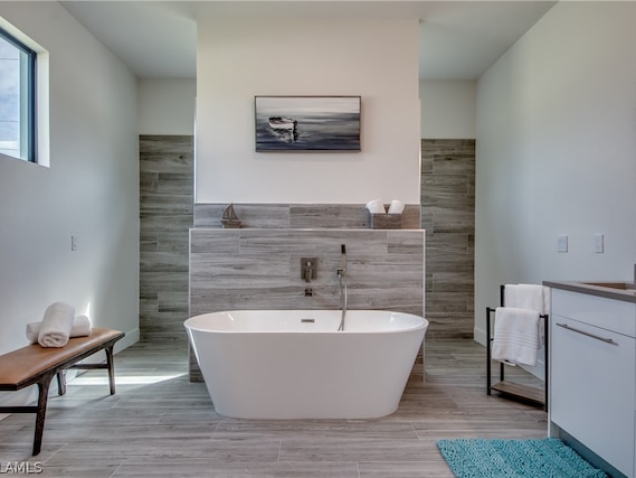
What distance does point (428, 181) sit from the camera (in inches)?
177

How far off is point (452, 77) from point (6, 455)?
477cm

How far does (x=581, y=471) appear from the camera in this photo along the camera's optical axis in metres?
1.90

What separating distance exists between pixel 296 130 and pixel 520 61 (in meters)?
2.10

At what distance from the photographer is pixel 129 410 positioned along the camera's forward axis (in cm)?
265

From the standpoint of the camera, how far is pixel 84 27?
3407mm

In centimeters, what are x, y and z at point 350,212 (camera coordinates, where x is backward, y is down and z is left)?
(-332, -22, -27)

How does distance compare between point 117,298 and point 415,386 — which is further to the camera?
point 117,298

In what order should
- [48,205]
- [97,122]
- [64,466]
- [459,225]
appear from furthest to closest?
[459,225]
[97,122]
[48,205]
[64,466]

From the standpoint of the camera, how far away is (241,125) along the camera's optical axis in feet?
10.9

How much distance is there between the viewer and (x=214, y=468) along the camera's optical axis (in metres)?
1.98

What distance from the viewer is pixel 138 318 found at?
4425 millimetres

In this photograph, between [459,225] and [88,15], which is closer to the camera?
[88,15]

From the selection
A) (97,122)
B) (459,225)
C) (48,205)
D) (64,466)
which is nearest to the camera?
(64,466)

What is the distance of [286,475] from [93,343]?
156 centimetres

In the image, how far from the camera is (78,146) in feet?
11.0

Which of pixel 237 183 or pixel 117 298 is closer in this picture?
pixel 237 183

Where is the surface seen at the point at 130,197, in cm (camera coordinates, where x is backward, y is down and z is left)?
(-427, -44, 198)

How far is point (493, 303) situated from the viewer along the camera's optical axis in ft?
13.2

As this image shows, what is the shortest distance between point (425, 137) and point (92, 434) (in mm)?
3981

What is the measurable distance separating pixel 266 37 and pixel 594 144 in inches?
101

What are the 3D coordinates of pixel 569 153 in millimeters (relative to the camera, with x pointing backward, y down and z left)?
(-2920, -618, -1830)

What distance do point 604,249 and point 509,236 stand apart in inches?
47.7
